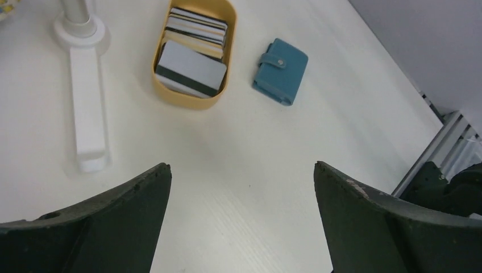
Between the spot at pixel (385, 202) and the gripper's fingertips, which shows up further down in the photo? the spot at pixel (385, 202)
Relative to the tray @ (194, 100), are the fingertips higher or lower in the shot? lower
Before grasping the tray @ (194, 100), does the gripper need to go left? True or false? true
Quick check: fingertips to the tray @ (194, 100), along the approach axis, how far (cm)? 16.0
